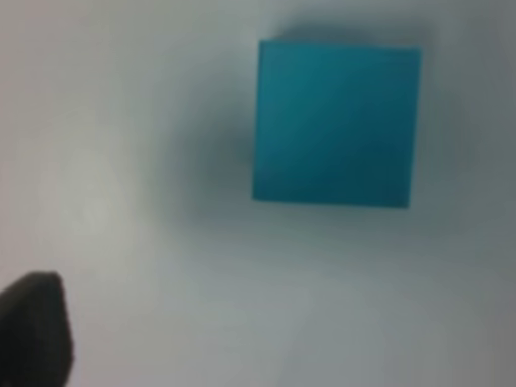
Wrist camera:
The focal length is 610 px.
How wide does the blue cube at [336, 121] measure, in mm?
38mm.
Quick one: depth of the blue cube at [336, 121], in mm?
147mm.
